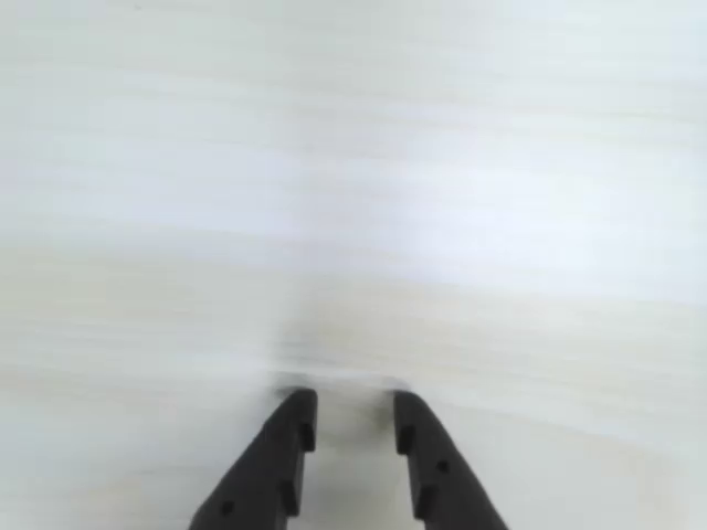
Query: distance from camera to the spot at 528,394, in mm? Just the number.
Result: 126
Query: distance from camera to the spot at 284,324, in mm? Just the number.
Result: 128
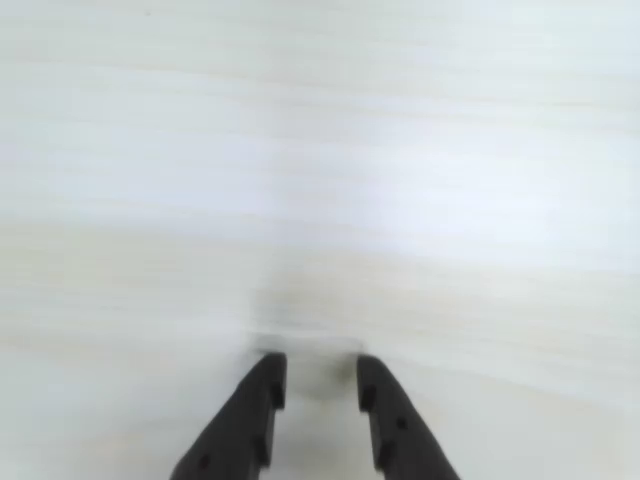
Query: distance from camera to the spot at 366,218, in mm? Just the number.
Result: 126
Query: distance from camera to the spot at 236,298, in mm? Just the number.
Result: 130
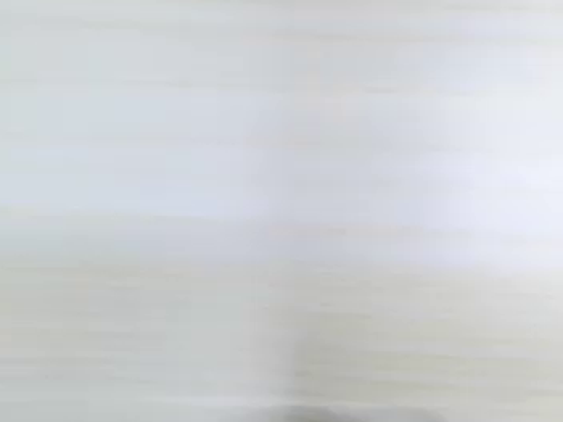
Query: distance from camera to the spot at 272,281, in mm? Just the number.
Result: 127
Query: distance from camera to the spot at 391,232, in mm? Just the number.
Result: 125
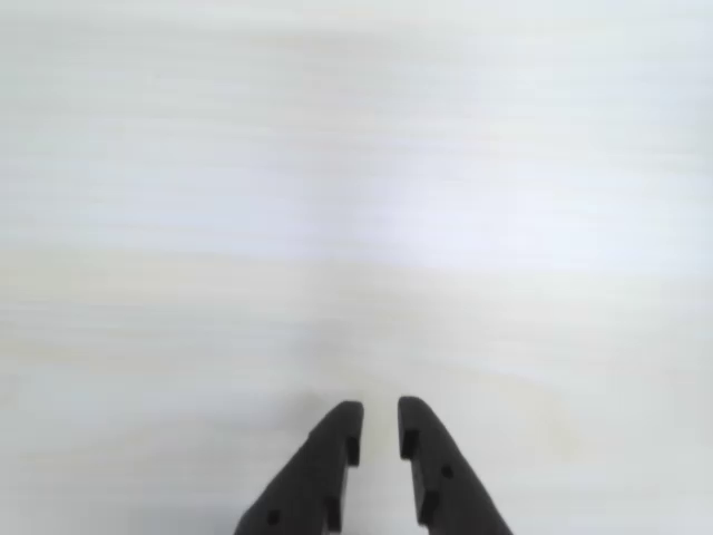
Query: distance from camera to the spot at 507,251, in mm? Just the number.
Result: 153
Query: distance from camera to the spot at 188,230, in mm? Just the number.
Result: 154
